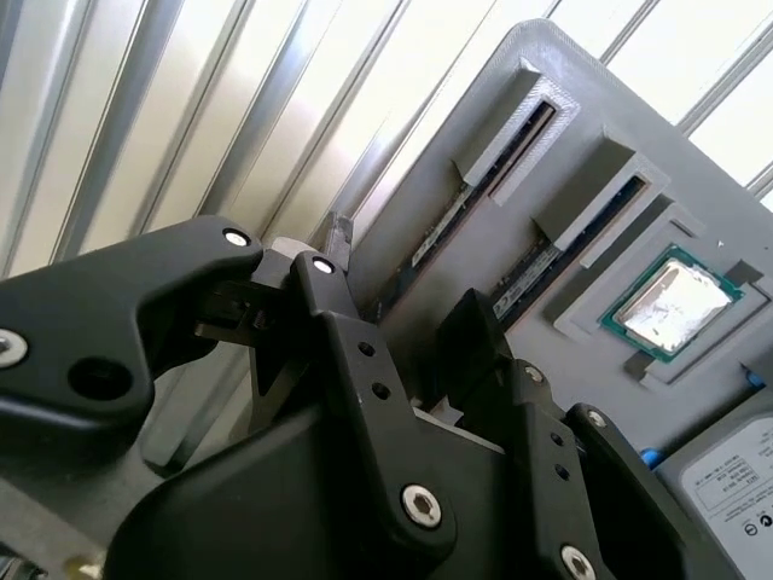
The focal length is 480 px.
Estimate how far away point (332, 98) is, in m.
0.15
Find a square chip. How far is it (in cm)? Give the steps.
Pixel: (678, 296)
Opposite edges: (633, 344), (708, 269)
Span in pixels = √((708 − 633)² + (344 − 269)²) = 106 px
Real span ≈ 3.6 cm
Distance from the camera = focal length × real span / span in pixels = 480 × 3.6 / 106 = 16.3 cm
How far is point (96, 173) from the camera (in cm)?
16.9
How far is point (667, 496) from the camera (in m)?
0.10
